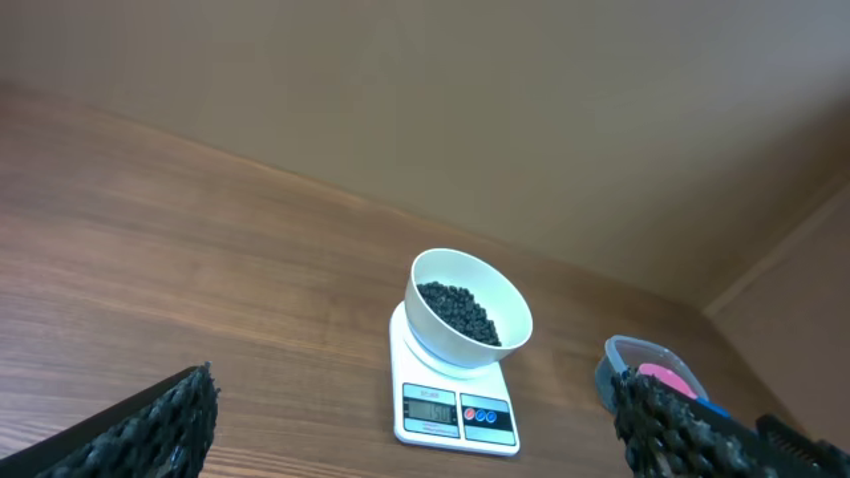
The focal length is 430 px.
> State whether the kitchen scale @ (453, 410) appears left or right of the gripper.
right
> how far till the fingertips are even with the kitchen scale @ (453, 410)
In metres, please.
0.280
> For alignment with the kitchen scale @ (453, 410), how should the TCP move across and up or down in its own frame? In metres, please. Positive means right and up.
[0.030, -0.314]
